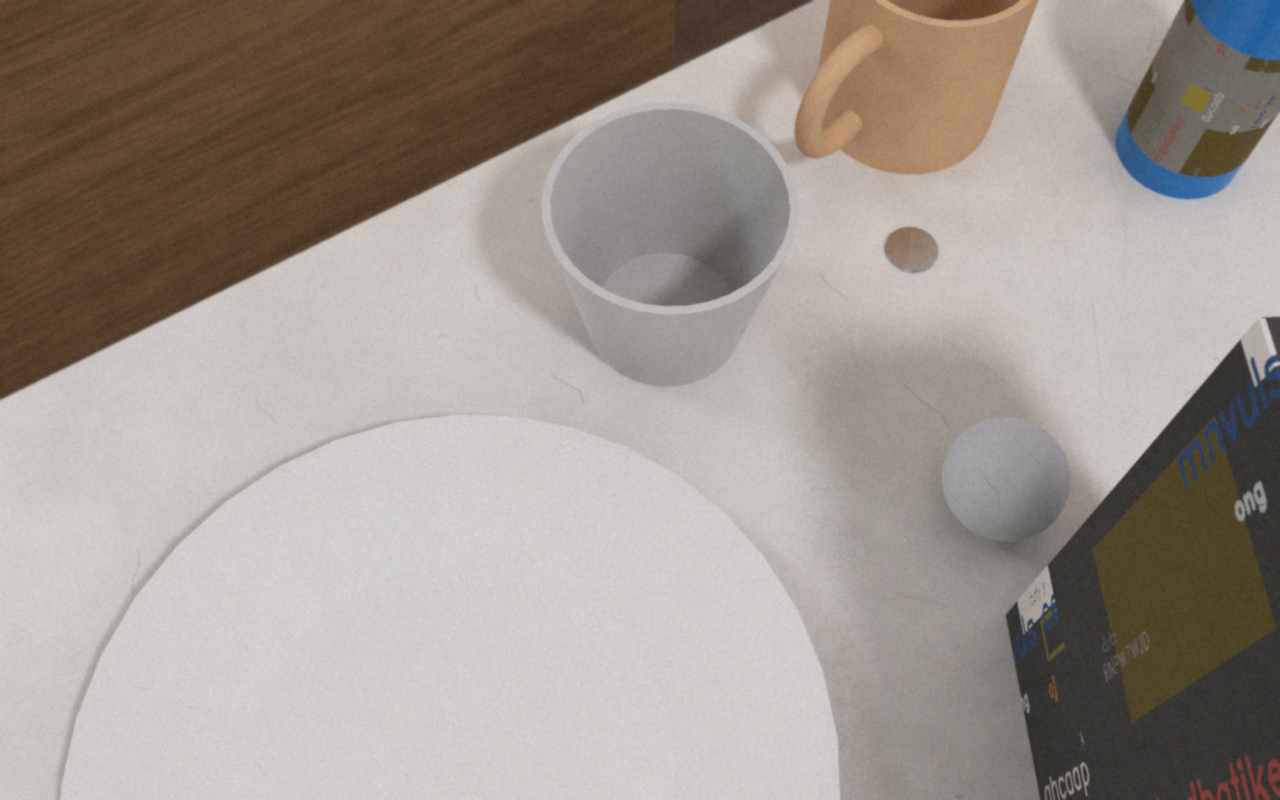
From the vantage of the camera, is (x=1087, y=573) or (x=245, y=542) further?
(x=245, y=542)

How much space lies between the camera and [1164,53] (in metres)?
0.486

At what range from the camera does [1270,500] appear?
0.860 feet

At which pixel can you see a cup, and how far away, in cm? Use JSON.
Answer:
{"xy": [669, 235], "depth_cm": 49.8}

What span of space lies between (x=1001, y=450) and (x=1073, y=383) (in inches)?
3.02

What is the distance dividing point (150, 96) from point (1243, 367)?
0.774 m

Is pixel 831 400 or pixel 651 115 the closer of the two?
pixel 651 115

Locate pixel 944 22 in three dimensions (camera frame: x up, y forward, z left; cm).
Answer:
(13.3, 45.3, -10.7)

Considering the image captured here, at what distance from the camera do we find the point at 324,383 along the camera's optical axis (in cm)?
48.4

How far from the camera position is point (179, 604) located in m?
0.431

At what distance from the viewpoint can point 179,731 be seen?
415 millimetres

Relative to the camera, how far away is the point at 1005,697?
431 millimetres

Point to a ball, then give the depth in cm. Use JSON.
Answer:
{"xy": [1006, 479], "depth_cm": 42.3}

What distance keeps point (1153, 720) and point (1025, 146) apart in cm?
28.3

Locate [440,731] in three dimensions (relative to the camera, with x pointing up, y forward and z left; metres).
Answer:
(-0.109, 0.422, 0.065)

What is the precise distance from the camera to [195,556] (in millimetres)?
438

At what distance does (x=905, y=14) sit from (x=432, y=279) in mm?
203

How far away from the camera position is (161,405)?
1.574 ft

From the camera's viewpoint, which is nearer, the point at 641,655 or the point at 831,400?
the point at 641,655
